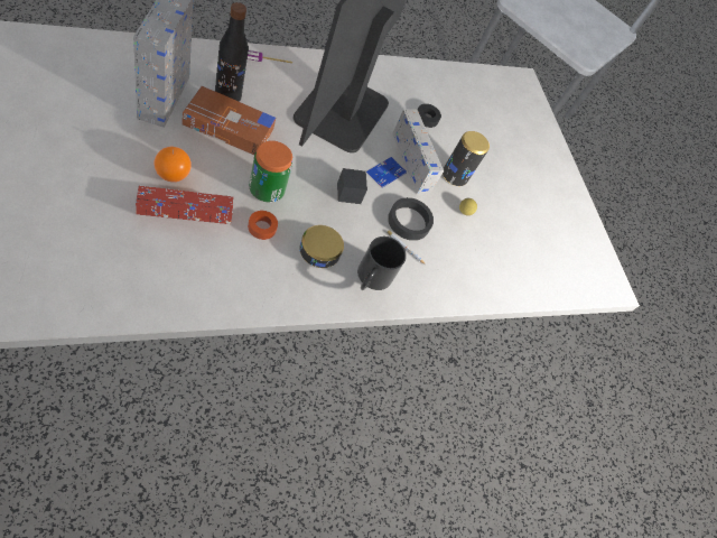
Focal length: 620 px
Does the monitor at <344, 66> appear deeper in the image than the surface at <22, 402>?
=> No
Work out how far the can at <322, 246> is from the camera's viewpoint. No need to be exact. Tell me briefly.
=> Around 1.2m.
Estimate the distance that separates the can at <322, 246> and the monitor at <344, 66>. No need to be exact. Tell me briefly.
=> 0.4m or so.
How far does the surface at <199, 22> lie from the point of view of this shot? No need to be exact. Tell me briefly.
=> 2.4m or so.
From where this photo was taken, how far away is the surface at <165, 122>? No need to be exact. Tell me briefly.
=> Estimated at 1.3m.
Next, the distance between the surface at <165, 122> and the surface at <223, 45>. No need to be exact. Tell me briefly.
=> Estimated: 0.2m.
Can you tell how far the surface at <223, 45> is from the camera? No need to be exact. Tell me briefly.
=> 1.3m or so.
